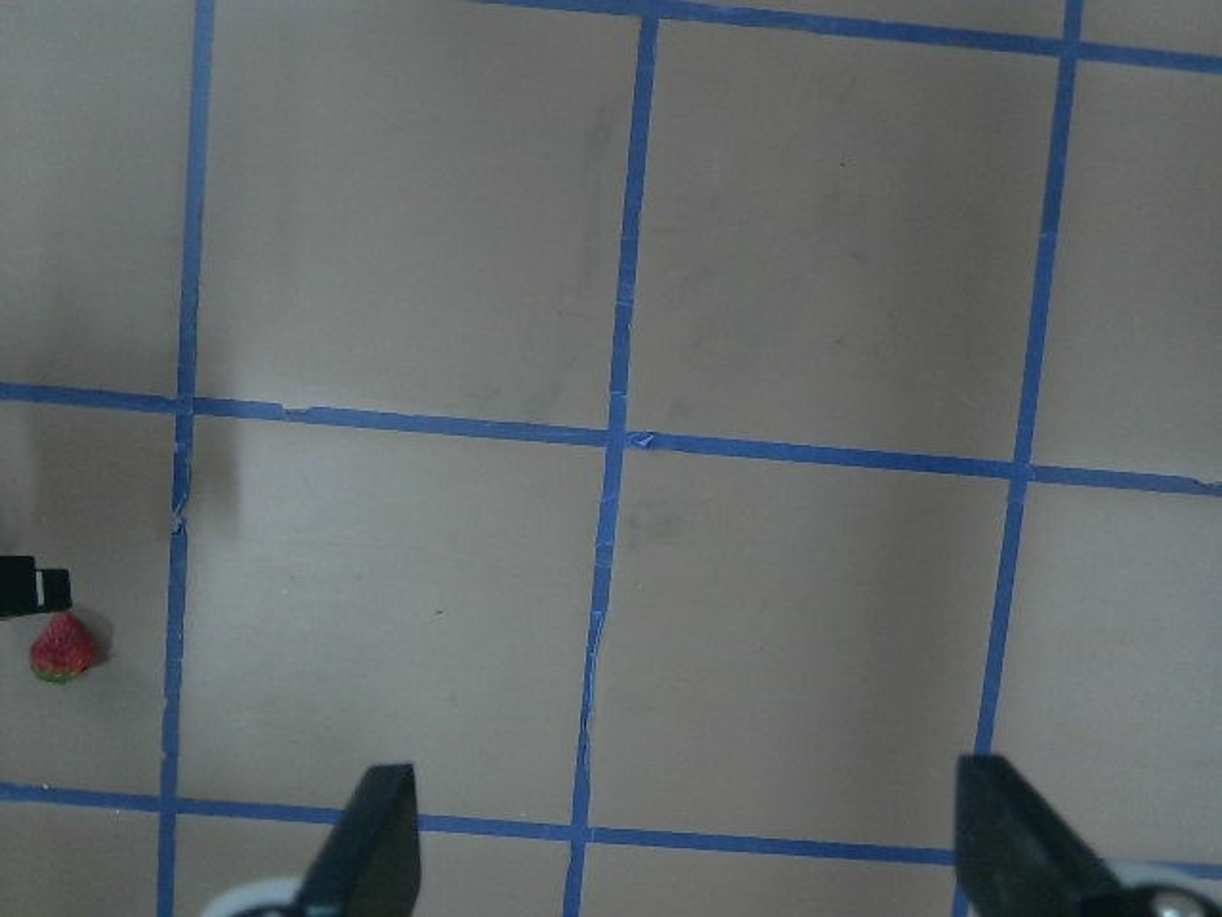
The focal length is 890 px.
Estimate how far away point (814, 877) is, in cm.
54.1
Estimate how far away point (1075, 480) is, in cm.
51.8
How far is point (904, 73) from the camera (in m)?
0.491
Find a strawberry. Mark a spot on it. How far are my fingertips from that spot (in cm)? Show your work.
Where the fingertips would meet: pixel (681, 780), depth ≈ 16.0 cm
Strawberry: pixel (65, 648), depth ≈ 49.8 cm
Forward = object depth − fingertip depth = 49.8 − 16.0 = 33.8 cm
Right of the fingertips ≈ -32.1 cm
Down from the fingertips ≈ 4.8 cm
Total distance = √(forward² + right² + down²) = √(33.8² + (-32.1)² + 4.8²) = 46.9 cm
